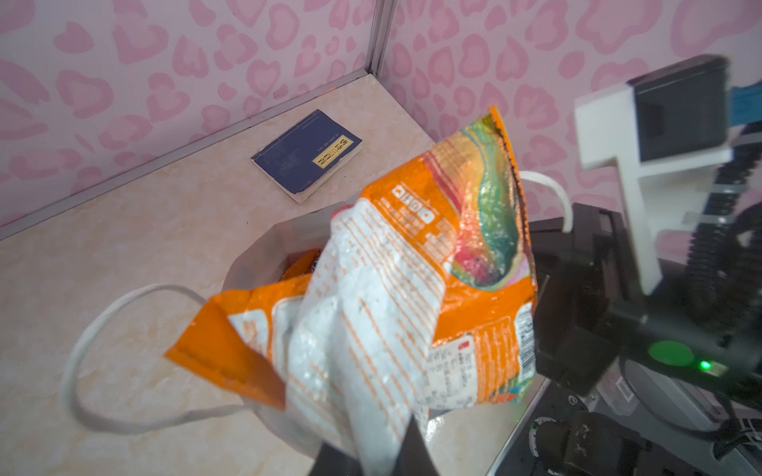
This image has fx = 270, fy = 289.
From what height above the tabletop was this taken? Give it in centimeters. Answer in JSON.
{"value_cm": 45.9}

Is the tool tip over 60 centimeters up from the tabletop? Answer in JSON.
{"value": false}

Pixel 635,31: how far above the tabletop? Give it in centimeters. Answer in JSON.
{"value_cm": 30.7}

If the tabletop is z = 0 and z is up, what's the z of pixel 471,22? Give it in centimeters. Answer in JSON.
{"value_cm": 19.4}

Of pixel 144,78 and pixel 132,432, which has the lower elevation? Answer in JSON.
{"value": "pixel 132,432"}

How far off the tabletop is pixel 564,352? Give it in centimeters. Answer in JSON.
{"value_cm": 33.0}

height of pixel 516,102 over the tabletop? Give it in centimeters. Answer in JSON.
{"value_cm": 14.6}

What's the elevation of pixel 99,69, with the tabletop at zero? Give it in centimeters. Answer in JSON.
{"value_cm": 14.5}

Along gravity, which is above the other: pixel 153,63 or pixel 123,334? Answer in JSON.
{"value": "pixel 153,63"}

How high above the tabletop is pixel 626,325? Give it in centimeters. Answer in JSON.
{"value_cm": 36.1}

